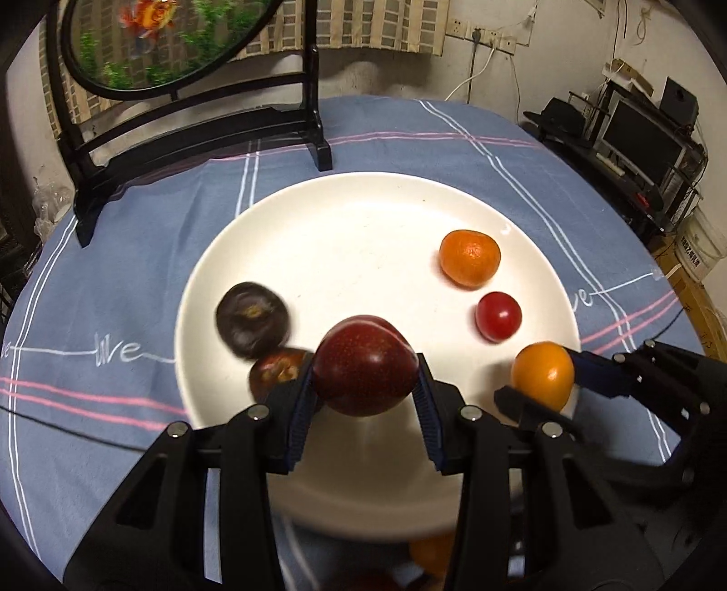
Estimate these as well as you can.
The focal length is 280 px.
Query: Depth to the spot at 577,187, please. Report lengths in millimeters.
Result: I'd estimate 315 mm.
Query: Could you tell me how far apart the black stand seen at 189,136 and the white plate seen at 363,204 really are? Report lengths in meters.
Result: Best guess: 0.254 m.
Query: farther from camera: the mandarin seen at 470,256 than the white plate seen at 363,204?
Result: No
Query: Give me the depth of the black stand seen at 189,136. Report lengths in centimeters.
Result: The depth is 26.4 cm.
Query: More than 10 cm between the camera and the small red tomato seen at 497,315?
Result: Yes
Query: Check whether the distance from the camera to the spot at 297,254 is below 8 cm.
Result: No
